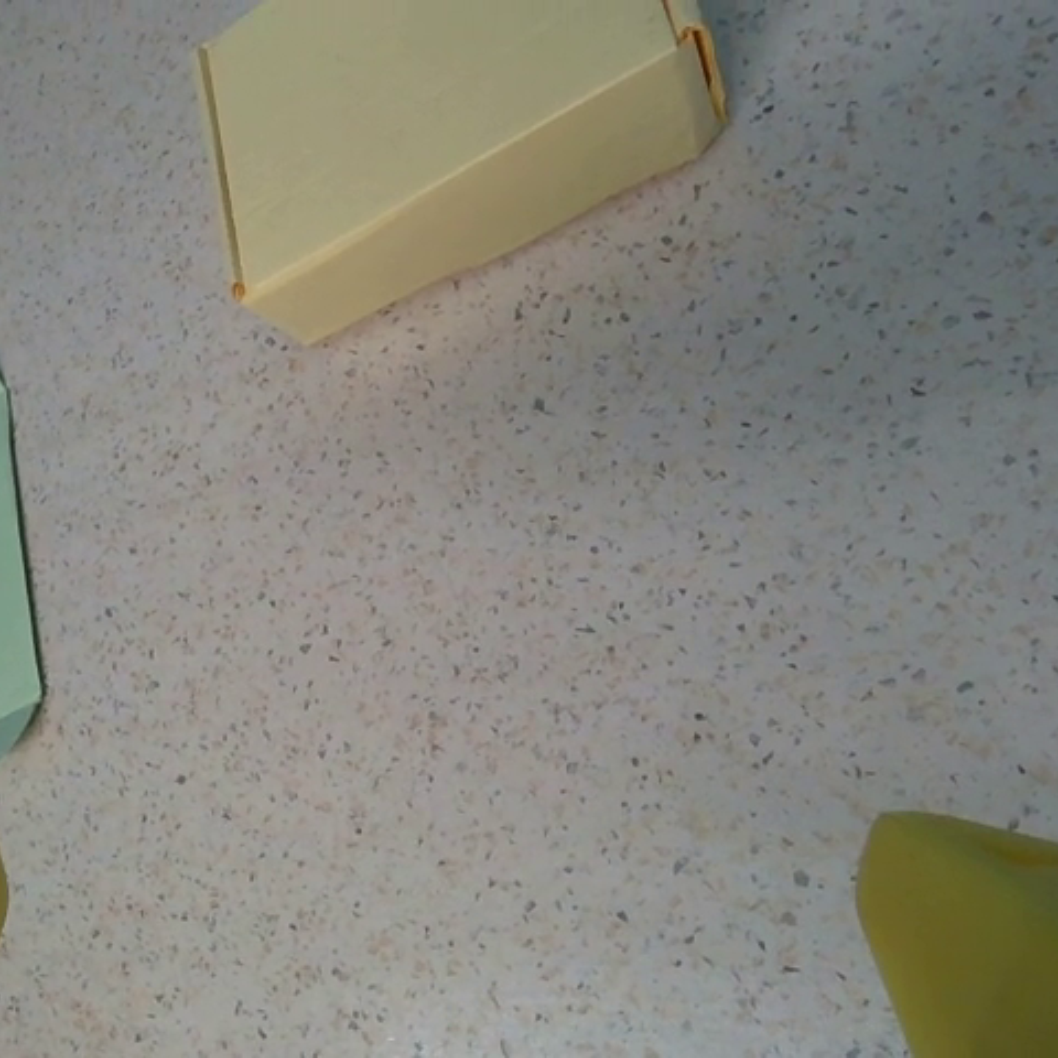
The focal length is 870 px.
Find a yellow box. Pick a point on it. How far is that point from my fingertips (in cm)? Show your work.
Where the fingertips would meet: at (428, 858), depth ~ 9.3 cm
Yellow box: at (400, 142), depth ~ 24.6 cm
Ahead = object depth - fingertip depth = 24.6 - 9.3 = 15.3 cm
Right of the fingertips ~ -0.6 cm
Down from the fingertips ~ -14.8 cm
Total distance = sqrt(ahead**2 + right**2 + down**2) = sqrt(15.3**2 + (-0.6)**2 + (-14.8)**2) = 21.3 cm
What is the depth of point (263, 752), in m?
0.292
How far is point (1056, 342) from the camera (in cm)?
19.7
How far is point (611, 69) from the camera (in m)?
0.215
